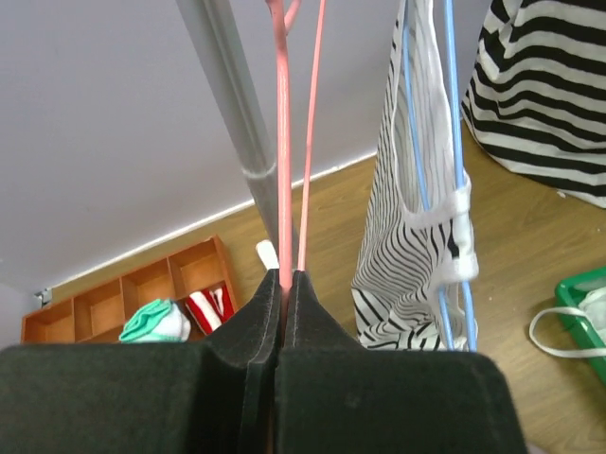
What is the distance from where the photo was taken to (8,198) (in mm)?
523

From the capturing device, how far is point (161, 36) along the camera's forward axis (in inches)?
17.01

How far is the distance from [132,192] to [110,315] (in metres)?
0.21

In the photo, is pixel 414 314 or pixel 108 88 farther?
pixel 108 88

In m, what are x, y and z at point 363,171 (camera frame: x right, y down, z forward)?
(0.108, -0.112, 0.694)

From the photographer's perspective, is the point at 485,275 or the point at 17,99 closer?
the point at 17,99

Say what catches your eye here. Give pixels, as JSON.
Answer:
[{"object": "pink-red wire", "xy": [282, 142]}]

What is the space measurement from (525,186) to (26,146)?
0.74 metres

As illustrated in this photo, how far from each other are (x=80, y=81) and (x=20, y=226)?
0.28m

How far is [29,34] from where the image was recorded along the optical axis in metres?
0.39

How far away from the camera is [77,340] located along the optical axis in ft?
1.86

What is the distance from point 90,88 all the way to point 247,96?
0.34 metres

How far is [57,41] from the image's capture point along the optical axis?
398mm

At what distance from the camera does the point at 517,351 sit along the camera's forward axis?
49.2 centimetres

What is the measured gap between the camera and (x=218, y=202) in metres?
0.68

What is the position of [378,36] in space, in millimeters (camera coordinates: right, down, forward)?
(106, -284, 535)

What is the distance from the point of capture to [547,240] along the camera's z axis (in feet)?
1.84

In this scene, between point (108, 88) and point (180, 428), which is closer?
point (180, 428)
